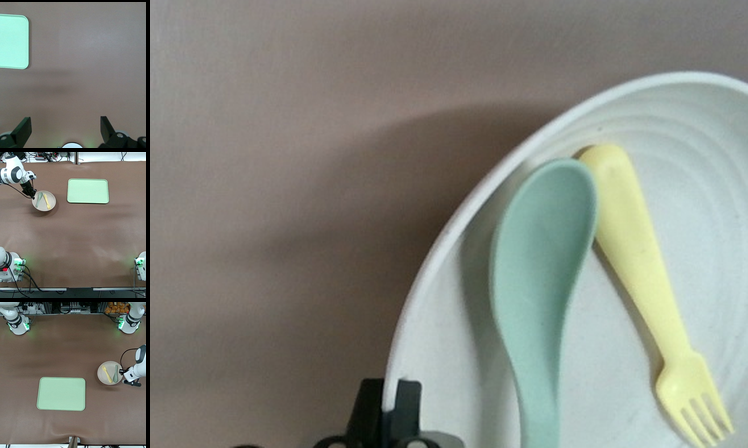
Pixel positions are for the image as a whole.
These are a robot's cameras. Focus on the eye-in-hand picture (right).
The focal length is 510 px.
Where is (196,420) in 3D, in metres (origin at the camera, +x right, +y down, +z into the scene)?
(-0.120, 0.094, 0.234)

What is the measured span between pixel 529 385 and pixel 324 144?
0.406 ft

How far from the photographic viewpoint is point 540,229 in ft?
0.575

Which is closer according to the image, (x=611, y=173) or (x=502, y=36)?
(x=611, y=173)

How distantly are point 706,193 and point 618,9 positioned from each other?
84 millimetres

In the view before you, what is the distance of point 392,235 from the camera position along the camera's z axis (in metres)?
0.227

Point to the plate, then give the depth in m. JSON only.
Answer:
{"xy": [735, 242], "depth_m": 0.217}

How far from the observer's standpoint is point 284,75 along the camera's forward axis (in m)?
0.195

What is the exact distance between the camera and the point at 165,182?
7.77 inches

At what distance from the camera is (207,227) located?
207 millimetres

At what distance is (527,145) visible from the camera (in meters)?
0.159

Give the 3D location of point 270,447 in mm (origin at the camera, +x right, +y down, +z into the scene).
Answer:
(-89, 112, 247)

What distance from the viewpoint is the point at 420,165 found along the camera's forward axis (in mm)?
219

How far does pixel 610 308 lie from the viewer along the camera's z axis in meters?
0.215

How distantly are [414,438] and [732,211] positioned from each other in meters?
0.161

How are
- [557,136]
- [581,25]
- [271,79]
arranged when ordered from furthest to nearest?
[581,25] > [271,79] > [557,136]

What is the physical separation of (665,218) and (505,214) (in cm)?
7.7

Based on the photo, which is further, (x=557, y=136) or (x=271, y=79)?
(x=271, y=79)
